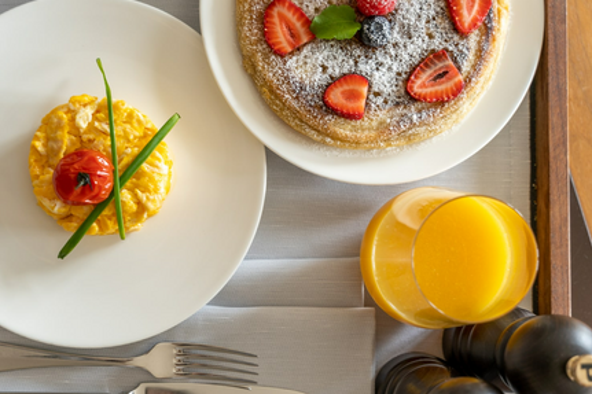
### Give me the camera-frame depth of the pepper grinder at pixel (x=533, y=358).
0.381 m

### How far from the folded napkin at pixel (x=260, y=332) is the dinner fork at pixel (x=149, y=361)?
0.072 m

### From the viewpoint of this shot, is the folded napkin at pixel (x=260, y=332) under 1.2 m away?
Yes

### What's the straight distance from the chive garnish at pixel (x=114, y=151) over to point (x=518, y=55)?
0.252 m

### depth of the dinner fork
0.466 m

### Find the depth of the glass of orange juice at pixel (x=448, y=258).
0.421 m

